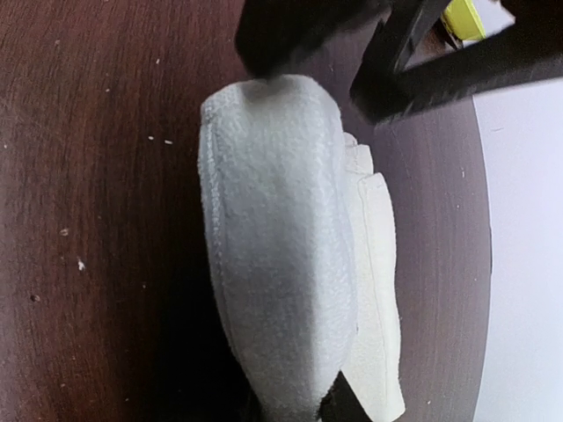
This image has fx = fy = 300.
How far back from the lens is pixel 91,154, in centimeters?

I'd say 7.0 cm.

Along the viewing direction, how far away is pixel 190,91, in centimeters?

It's 9.2 cm away.

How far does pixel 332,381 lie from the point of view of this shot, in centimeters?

Estimated at 6.7 cm.

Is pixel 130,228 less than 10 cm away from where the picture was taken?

Yes

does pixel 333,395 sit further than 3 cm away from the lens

Yes

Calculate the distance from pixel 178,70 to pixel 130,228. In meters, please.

Estimated: 0.054 m.

